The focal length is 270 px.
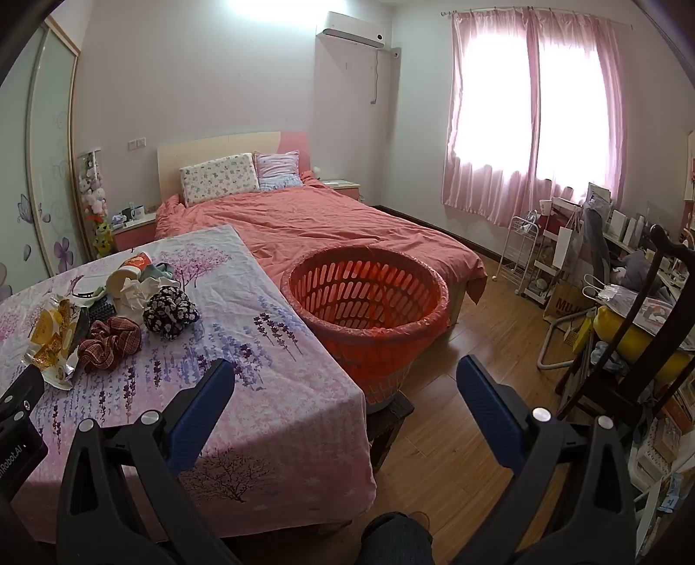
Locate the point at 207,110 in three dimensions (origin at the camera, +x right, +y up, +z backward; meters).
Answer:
(-1.231, 1.536, -1.773)

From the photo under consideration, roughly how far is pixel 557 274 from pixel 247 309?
196.3 cm

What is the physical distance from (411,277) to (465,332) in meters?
1.068

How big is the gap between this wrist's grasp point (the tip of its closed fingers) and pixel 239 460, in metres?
0.153

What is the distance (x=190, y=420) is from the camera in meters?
0.066

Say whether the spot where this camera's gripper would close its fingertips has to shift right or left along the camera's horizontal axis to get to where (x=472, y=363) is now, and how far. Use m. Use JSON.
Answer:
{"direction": "right", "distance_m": 0.049}

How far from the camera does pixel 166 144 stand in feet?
5.562

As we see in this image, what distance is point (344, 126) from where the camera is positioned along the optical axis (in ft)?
8.634

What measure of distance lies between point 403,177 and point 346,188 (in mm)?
834

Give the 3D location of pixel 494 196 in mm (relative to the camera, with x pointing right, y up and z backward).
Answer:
(1334, 785, -2059)

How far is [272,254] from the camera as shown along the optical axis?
1.066 m

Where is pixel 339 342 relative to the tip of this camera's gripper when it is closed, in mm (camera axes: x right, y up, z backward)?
(-10, -35, -194)

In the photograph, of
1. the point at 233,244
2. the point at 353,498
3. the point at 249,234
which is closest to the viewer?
the point at 353,498

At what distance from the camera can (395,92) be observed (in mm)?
2638

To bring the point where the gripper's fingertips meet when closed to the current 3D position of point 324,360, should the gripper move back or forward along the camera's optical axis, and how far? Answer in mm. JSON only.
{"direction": "forward", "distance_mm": 136}

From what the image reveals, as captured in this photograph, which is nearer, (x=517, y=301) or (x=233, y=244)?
(x=233, y=244)

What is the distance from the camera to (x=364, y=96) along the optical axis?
2.567m

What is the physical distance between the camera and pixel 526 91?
142.7 cm

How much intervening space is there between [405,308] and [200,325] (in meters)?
0.388

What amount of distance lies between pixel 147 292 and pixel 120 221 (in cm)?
202.7

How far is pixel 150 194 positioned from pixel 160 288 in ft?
7.367

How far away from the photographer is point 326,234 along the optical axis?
1.302m

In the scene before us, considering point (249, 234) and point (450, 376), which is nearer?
point (450, 376)

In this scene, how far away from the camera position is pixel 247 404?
0.691ft

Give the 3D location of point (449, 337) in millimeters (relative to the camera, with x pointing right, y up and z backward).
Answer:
(551, -289, -1347)

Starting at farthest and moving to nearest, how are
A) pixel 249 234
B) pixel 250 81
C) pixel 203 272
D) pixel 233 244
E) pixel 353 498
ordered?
pixel 250 81, pixel 249 234, pixel 233 244, pixel 203 272, pixel 353 498
